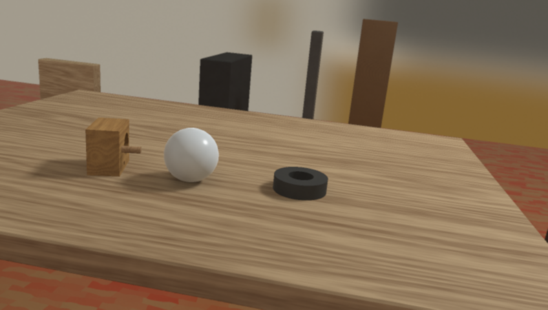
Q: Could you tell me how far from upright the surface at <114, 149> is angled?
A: 0 deg
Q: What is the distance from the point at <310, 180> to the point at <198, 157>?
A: 13.8 cm
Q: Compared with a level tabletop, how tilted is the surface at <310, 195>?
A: 90 deg
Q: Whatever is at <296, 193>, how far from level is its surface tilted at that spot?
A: 90 deg
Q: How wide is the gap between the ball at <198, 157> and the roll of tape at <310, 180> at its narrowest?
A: 7.1 cm
